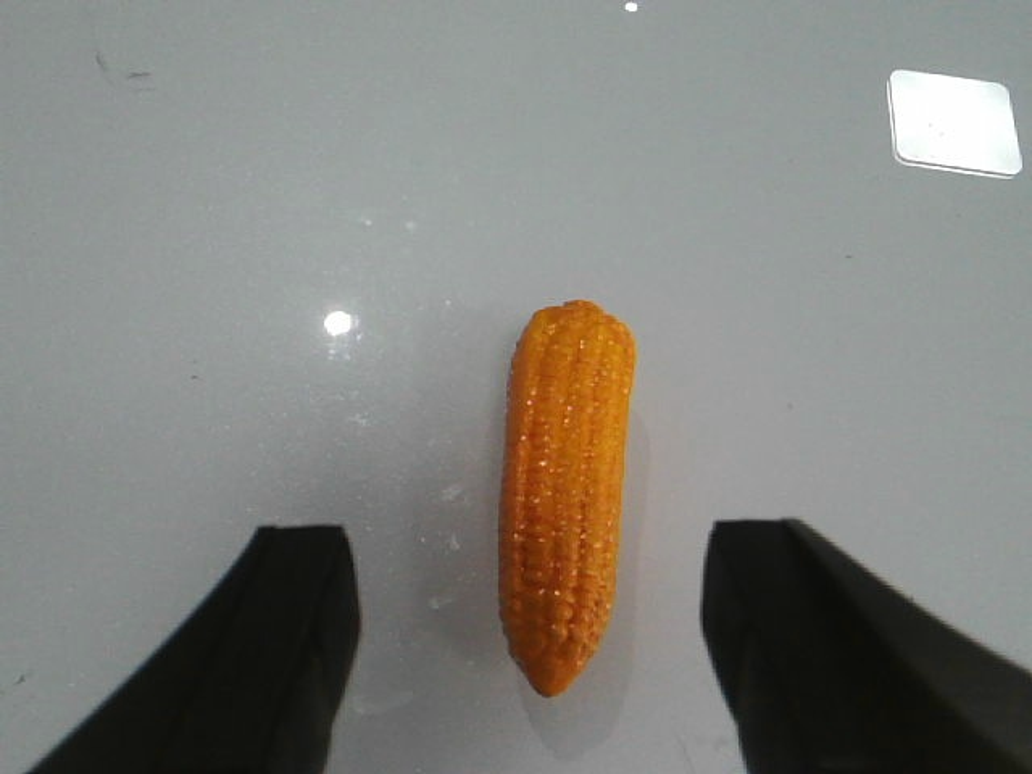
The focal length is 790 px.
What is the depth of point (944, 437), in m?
0.32
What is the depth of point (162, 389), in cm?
31.4
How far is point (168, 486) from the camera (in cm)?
29.6
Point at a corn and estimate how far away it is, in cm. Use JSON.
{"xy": [571, 374], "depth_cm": 27.9}
